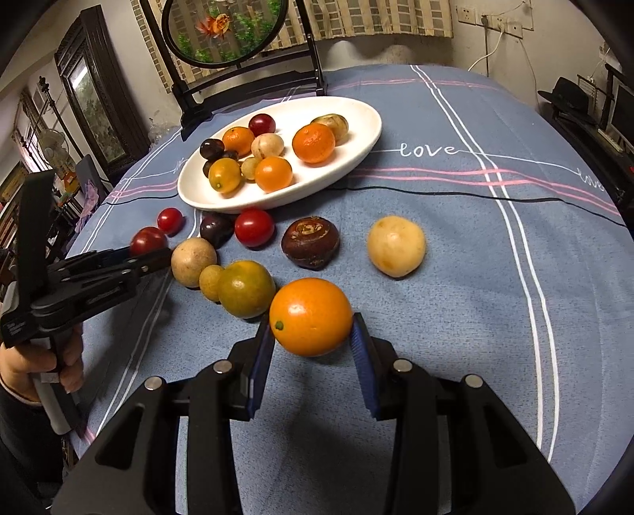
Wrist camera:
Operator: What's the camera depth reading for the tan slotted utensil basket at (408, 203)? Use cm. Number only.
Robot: No tan slotted utensil basket visible.
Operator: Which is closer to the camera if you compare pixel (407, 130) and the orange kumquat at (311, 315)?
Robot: orange kumquat at (311, 315)
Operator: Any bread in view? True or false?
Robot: False.
